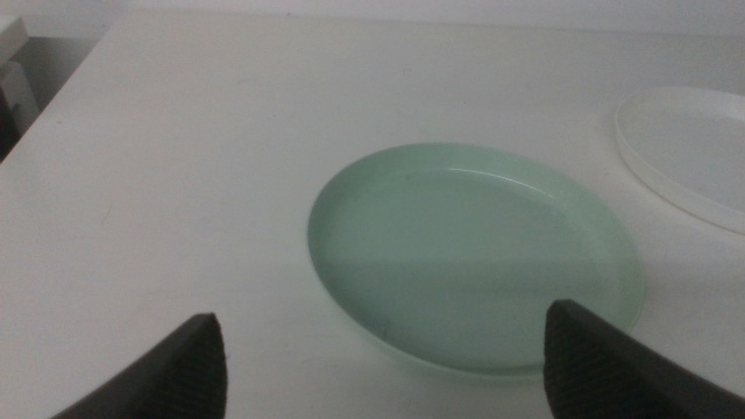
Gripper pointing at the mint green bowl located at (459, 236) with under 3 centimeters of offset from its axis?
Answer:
no
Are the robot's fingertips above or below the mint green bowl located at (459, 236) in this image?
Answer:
The robot's fingertips appear below the mint green bowl located at (459, 236) in the image.
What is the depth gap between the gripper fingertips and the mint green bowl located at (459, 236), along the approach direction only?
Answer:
187 millimeters from the fingertips.
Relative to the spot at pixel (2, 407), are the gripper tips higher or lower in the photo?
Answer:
In the photo, the gripper tips appear higher than the spot at pixel (2, 407).
